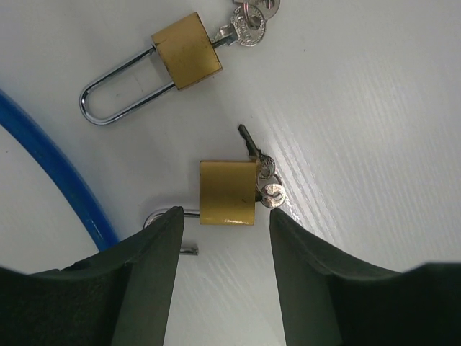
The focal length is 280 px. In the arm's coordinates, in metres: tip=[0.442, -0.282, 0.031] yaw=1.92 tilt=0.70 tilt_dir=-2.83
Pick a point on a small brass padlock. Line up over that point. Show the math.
Small brass padlock: at (228, 191)
Where the gripper would land: (224, 208)
Error right in the picture ≈ 0.002 m
Error up in the picture ≈ 0.010 m
Picture right, in the arm's axes = (cos(yaw), sin(yaw)) = (cos(1.92), sin(1.92)) = (-0.342, 0.940)
Picture up, in the arm's axes = (-sin(yaw), cos(yaw)) = (-0.940, -0.342)
Move = error right × picture right + error up × picture up = 0.002 × (-0.342, 0.940) + 0.010 × (-0.940, -0.342) = (-0.010, -0.002) m
Goal = tip + move = (0.442, -0.282) + (-0.010, -0.002) = (0.432, -0.284) m
Length of the move = √((-0.010)² + (-0.002)²) = 0.010 m
Lined up to begin with (within 0.02 m)? 0.010 < 0.02, so yes
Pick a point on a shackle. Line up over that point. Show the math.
Shackle: at (191, 249)
Where the gripper would land: (224, 208)
Error right in the picture ≈ -0.020 m
Error up in the picture ≈ -0.030 m
Picture right, in the arm's axes = (cos(yaw), sin(yaw)) = (cos(1.92), sin(1.92)) = (-0.342, 0.940)
Picture up, in the arm's axes = (-sin(yaw), cos(yaw)) = (-0.940, -0.342)
Move = error right × picture right + error up × picture up = -0.020 × (-0.342, 0.940) + (-0.030) × (-0.940, -0.342) = (0.035, -0.009) m
Goal = tip + move = (0.442, -0.282) + (0.035, -0.009) = (0.477, -0.291) m
Length of the move = √(0.035² + (-0.009)²) = 0.036 m
Lined up to begin with (within 0.02 m)? 0.036 ≥ 0.02, so no
